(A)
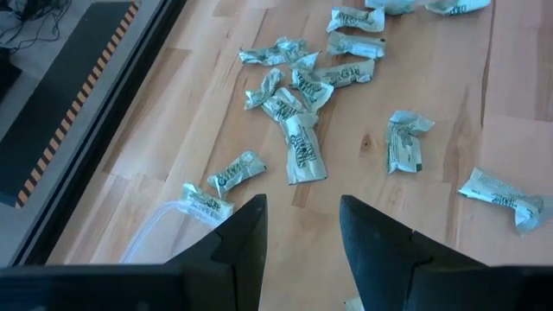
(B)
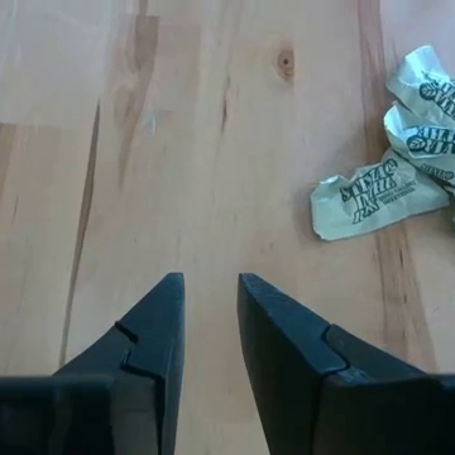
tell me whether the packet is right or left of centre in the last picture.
right
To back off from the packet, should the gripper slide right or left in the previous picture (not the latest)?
left
